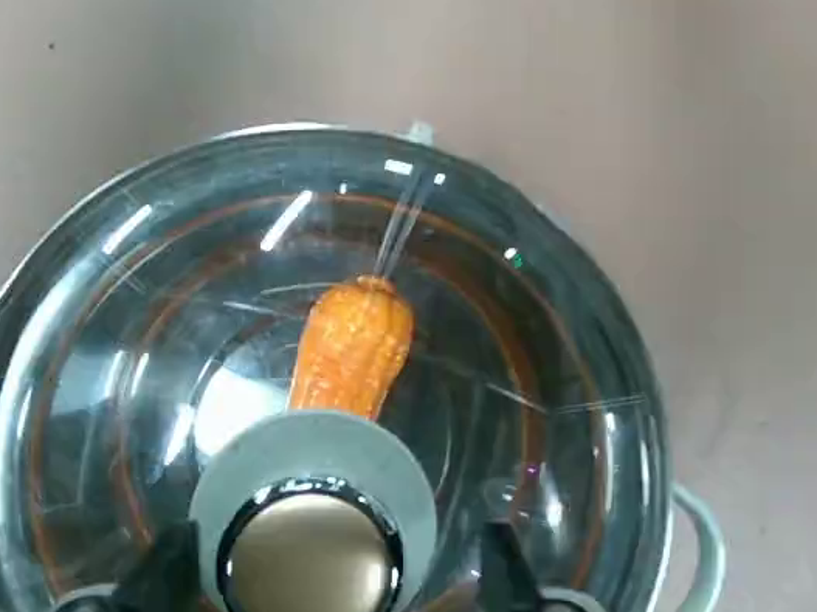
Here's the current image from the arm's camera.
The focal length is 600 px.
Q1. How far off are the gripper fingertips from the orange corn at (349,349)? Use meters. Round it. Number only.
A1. 0.10

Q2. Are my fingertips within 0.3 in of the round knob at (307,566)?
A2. no

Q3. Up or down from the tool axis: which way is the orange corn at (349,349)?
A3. up

